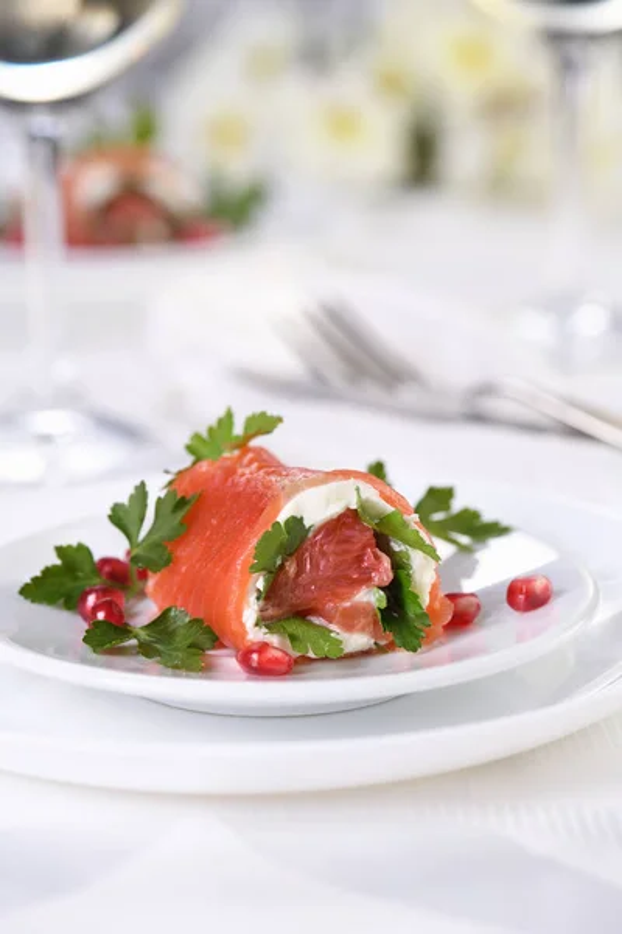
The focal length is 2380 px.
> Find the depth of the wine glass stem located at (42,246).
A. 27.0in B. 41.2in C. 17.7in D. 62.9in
A.
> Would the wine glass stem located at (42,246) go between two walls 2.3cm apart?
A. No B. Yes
B.
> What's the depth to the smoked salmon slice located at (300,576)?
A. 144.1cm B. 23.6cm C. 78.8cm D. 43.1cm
D.
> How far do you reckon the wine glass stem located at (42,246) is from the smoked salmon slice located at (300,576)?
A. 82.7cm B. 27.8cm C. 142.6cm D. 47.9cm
B.
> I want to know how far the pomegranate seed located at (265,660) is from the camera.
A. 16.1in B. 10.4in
A.
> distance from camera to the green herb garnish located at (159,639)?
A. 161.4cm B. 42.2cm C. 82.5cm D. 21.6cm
B.
